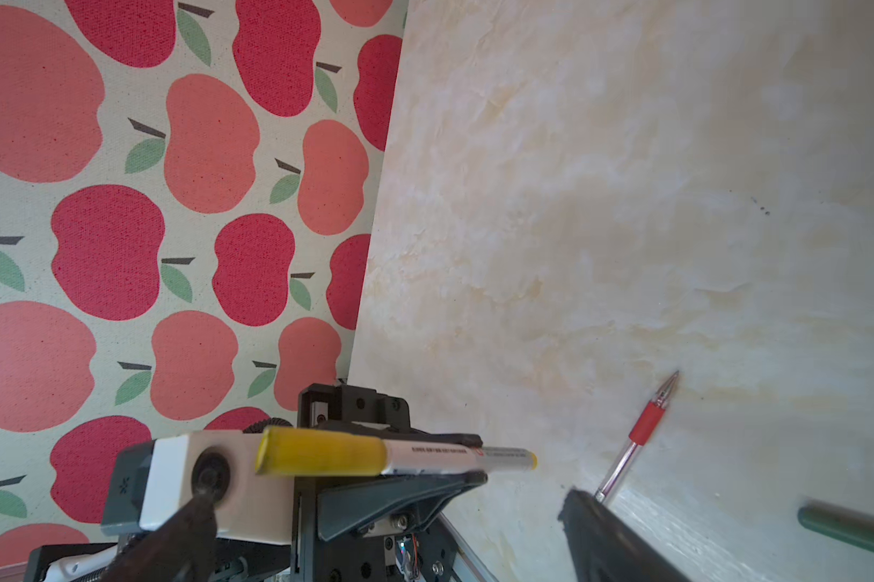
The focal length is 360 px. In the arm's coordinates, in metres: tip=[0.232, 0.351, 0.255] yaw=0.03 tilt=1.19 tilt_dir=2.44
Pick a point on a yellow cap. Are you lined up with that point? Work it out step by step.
Yellow cap: pixel (296, 452)
Going straight down, the gripper lands at: (751, 440)
Gap right in the picture ≈ -0.006 m
Gap up in the picture ≈ 0.015 m, ignoring height (the point only appears below the landing spot because of the viewpoint)
Picture right, in the arm's axes = (cos(yaw), sin(yaw)) = (cos(0.03), sin(0.03)) = (1.000, 0.030)
Picture up, in the arm's axes = (-sin(yaw), cos(yaw)) = (-0.030, 1.000)
Move = gap right * picture right + gap up * picture up = -0.006 * (1.000, 0.030) + 0.015 * (-0.030, 1.000) = (-0.006, 0.015) m
Goal = tip + move = (0.232, 0.351) + (-0.006, 0.015) = (0.226, 0.366) m
Length of the move = sqrt((-0.006)^2 + 0.015^2) = 0.016 m
Lined up (within 0.02 m)? 0.016 < 0.02, so yes
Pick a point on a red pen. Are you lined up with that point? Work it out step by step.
Red pen: pixel (650, 417)
Going straight down, the gripper lands at: (751, 440)
Gap right in the picture ≈ -0.047 m
Gap up in the picture ≈ 0.010 m
Picture right, in the arm's axes = (cos(yaw), sin(yaw)) = (cos(0.03), sin(0.03)) = (1.000, 0.030)
Picture up, in the arm's axes = (-sin(yaw), cos(yaw)) = (-0.030, 1.000)
Move = gap right * picture right + gap up * picture up = -0.047 * (1.000, 0.030) + 0.010 * (-0.030, 1.000) = (-0.047, 0.009) m
Goal = tip + move = (0.232, 0.351) + (-0.047, 0.009) = (0.185, 0.360) m
Length of the move = sqrt((-0.047)^2 + 0.009^2) = 0.048 m
Lined up (within 0.02 m)? 0.048 >= 0.02, so no
